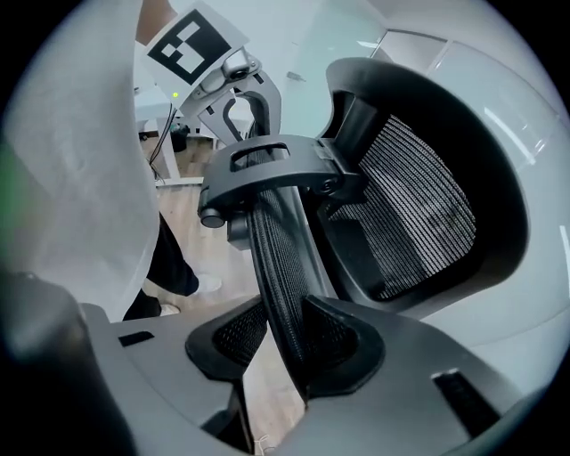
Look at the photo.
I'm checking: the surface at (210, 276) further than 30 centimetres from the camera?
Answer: Yep.
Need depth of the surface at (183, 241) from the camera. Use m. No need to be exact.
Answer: 0.76 metres.
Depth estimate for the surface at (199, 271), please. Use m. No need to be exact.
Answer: 0.72 metres.
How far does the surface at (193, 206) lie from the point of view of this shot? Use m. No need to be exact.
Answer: 0.90 metres.
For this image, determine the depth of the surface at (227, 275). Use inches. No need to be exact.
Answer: 31 inches.
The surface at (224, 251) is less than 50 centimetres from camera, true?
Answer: Nope.
